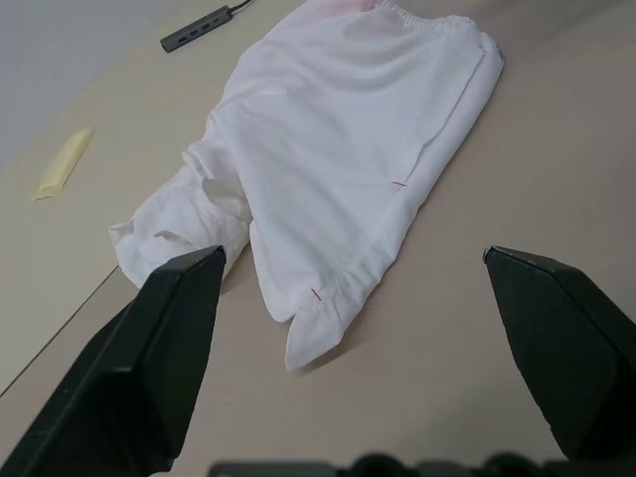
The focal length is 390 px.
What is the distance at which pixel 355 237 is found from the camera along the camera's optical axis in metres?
0.251

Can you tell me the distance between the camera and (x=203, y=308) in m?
0.085

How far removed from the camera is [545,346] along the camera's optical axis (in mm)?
77

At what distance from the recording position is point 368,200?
0.881ft

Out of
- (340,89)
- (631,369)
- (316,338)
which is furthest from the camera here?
(340,89)

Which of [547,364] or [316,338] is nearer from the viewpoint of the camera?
[547,364]

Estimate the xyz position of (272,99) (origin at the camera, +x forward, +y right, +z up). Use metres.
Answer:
(0.320, -0.035, 0.115)

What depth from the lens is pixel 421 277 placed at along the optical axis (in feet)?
0.759

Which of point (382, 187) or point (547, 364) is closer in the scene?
point (547, 364)

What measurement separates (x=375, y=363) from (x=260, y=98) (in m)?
0.225

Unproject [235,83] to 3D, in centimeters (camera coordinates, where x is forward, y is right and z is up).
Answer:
(33.2, -6.9, 13.3)

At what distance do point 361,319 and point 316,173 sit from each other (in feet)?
0.397

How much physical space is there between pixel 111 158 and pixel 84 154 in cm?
6.3

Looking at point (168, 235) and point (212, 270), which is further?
point (168, 235)

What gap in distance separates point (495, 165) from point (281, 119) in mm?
163

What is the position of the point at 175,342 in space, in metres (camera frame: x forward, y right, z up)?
(0.069, -0.025, -0.018)

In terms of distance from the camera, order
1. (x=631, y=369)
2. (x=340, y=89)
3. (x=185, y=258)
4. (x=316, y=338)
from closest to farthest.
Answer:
(x=631, y=369) → (x=185, y=258) → (x=316, y=338) → (x=340, y=89)

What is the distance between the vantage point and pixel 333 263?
0.780 ft

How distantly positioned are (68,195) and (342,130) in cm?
33.3

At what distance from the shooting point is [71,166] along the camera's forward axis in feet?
1.569

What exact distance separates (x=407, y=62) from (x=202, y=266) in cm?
31.4

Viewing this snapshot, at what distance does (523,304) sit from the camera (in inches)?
3.35

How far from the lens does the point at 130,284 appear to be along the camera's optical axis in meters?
0.321
